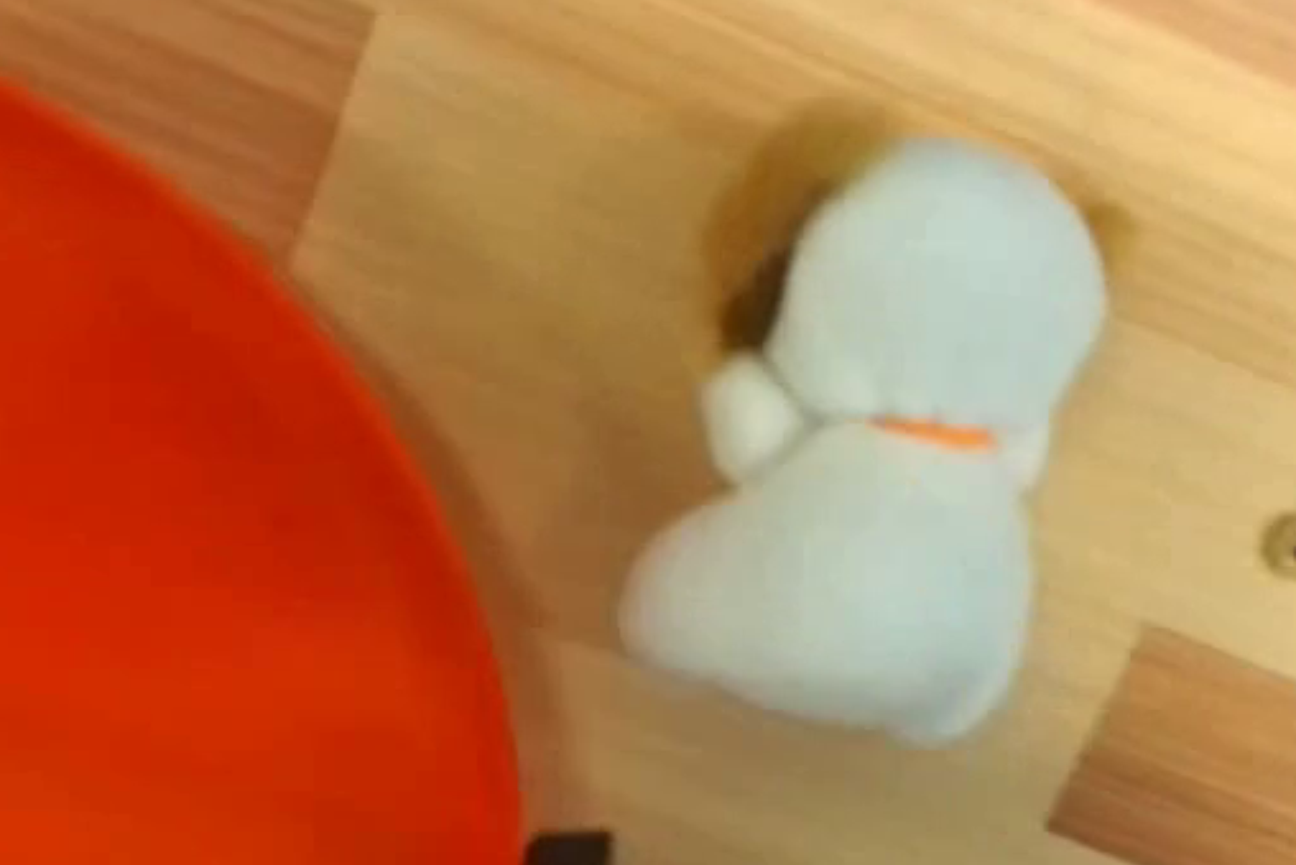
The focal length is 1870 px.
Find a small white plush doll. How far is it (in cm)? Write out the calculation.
Position in the image: (832, 590)
Edges: (790, 713), (996, 153)
Apparent span = sqrt((996 - 790)**2 + (713 - 153)**2) = 597 px
Physical span ~ 6.3 cm
Distance = focal length * physical span / apparent span = 1870 * 6.3 / 597 = 19.7 cm
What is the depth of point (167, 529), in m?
0.23
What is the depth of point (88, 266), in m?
0.22
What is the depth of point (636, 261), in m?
0.22
